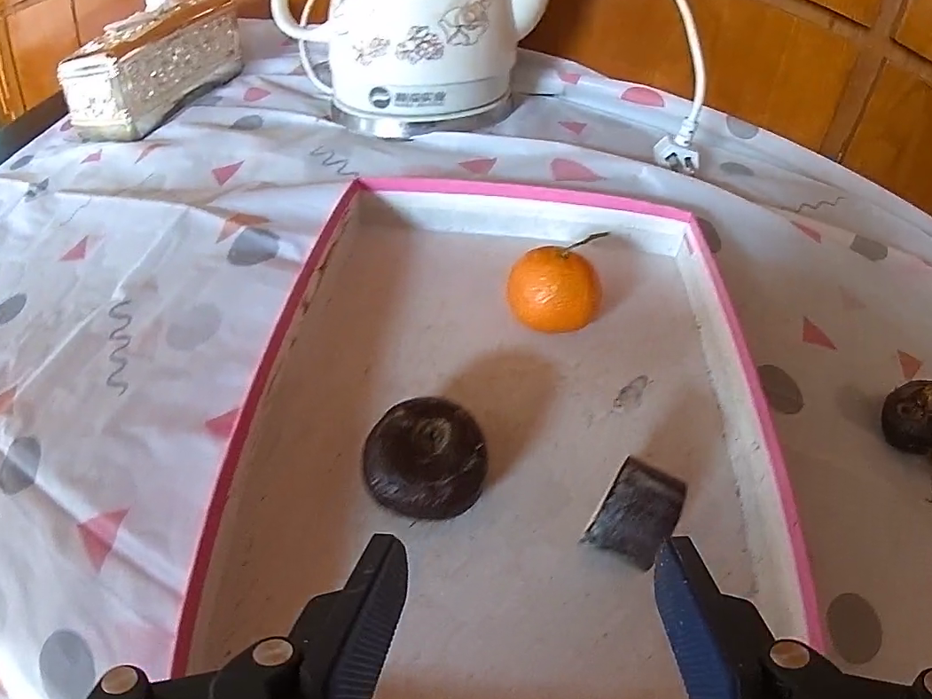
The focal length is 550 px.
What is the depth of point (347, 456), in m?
0.192
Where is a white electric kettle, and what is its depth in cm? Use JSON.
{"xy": [426, 23], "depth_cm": 29.7}
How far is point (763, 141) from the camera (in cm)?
40.0
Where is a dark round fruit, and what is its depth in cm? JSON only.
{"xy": [426, 457], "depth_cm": 17.0}
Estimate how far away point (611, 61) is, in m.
0.419
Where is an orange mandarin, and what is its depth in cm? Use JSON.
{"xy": [552, 287], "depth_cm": 22.3}
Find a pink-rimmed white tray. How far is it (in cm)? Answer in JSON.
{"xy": [669, 376], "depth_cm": 23.7}
